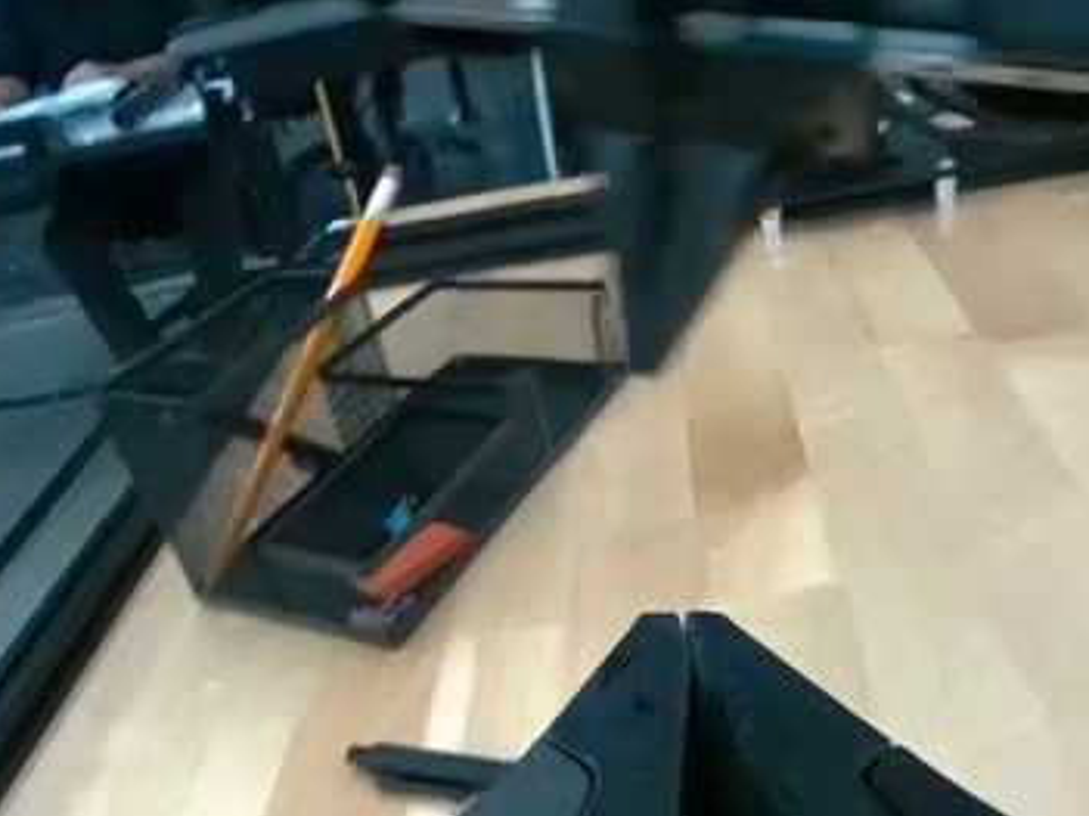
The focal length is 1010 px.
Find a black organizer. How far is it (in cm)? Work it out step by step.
Pixel: (420, 432)
Endpoints: (120, 449), (551, 464)
Size in pixels = sqrt((551 - 120)^2 + (464 - 449)^2) = 431 px
Real size ≈ 17.2 cm
Depth = focal length * real size / size in pixels = 1010 * 17.2 / 431 = 40.3 cm
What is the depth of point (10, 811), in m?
0.331
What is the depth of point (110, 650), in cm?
39.7
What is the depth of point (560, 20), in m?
0.224
